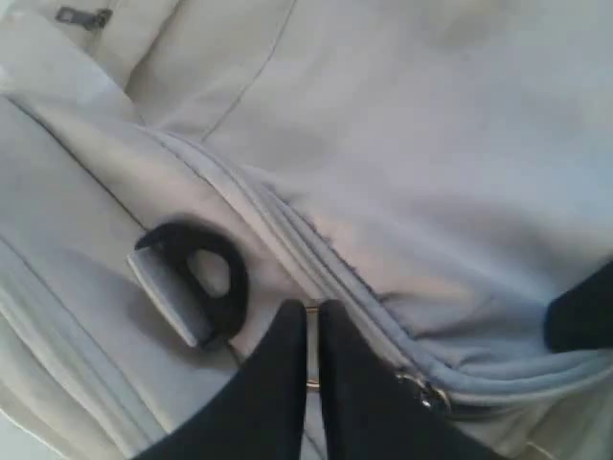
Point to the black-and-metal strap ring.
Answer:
(192,284)

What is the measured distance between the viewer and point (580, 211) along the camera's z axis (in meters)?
0.206

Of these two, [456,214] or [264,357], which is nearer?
[264,357]

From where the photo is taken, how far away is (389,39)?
271 millimetres

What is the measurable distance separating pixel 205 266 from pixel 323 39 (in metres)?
0.166

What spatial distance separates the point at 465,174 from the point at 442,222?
0.094 ft

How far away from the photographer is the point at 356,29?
0.276 metres

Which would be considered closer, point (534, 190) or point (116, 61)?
point (534, 190)

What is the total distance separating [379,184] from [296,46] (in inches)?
4.01

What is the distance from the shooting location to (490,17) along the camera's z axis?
0.253m

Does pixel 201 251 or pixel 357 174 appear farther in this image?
pixel 357 174

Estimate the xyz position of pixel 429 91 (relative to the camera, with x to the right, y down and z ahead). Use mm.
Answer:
(68, -64, 260)

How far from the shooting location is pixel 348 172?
25.4 cm

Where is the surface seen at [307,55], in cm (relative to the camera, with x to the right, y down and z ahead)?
(0.2, -9.1, 27.9)

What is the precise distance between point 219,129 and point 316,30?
8.2 centimetres

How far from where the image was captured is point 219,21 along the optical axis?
0.973 feet

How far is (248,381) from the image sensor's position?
0.263 feet

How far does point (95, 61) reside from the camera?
304 millimetres
